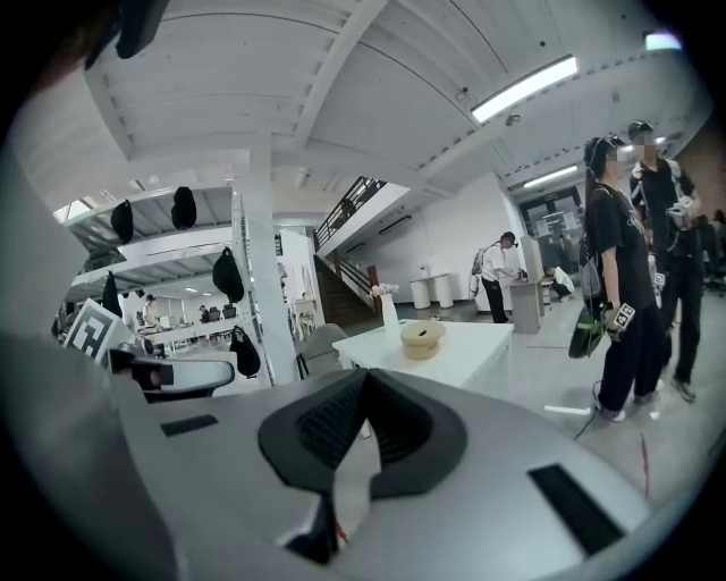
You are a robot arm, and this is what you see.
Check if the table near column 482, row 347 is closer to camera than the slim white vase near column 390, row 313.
yes
